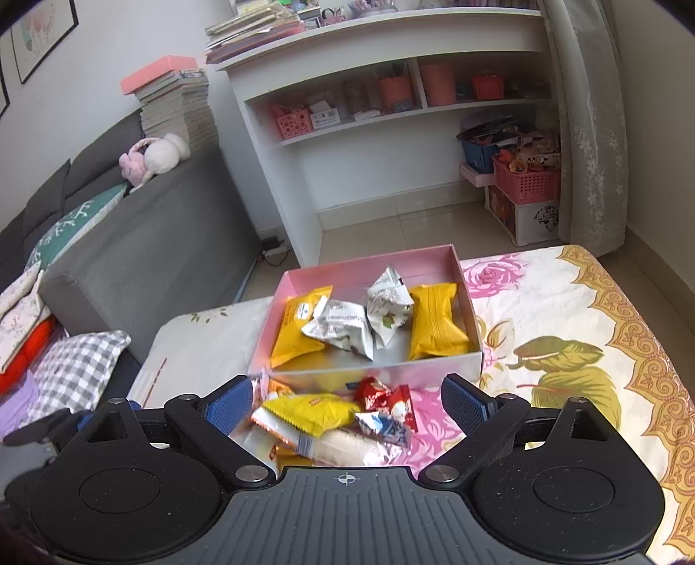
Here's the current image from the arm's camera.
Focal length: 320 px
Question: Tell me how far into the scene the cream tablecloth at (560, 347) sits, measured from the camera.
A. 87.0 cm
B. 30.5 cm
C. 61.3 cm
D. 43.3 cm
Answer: B.

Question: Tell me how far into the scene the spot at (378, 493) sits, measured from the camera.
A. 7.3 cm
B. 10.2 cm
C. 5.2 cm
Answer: C.

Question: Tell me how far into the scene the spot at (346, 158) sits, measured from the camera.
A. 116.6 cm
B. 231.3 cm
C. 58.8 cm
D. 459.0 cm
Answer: A.

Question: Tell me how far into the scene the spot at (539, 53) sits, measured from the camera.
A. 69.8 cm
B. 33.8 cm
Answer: A.

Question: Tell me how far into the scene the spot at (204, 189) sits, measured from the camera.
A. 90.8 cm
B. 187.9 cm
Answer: A.

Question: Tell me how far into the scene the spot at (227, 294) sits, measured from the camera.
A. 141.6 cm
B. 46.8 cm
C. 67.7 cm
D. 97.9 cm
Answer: D.

